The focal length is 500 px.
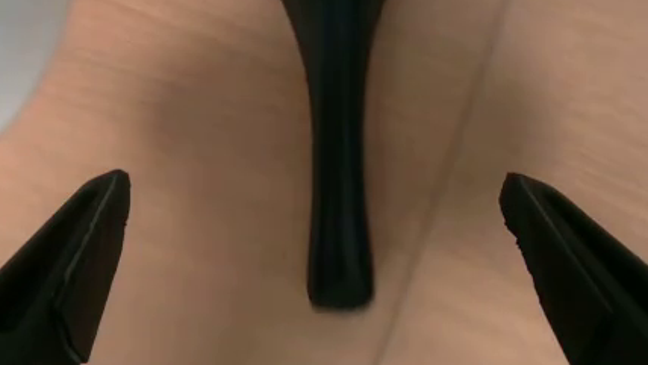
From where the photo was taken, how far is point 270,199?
182 millimetres

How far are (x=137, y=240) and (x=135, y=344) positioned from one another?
3.8 centimetres

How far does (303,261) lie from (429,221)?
4.9 cm

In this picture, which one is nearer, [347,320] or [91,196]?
[91,196]

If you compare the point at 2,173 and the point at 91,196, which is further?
the point at 2,173

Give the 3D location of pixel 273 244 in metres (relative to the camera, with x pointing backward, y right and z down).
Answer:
(-0.180, -0.019, 0.023)

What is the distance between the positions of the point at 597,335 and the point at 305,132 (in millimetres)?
120

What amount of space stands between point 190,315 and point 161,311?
0.011 metres

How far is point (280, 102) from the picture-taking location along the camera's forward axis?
0.614ft

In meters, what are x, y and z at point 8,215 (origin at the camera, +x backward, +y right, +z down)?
(-0.173, -0.117, 0.012)

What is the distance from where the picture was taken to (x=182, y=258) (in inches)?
6.97

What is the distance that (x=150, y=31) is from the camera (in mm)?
186

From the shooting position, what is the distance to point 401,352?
17.9 cm

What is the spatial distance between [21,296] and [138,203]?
0.103 meters

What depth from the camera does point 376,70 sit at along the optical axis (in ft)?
0.631

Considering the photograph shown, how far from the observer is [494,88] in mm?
196

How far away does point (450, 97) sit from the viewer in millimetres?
193

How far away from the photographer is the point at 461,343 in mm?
181

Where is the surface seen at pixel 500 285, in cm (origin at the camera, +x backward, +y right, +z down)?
(-18.5, 6.4, 3.8)

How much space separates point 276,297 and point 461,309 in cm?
6.7

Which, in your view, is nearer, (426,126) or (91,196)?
(91,196)
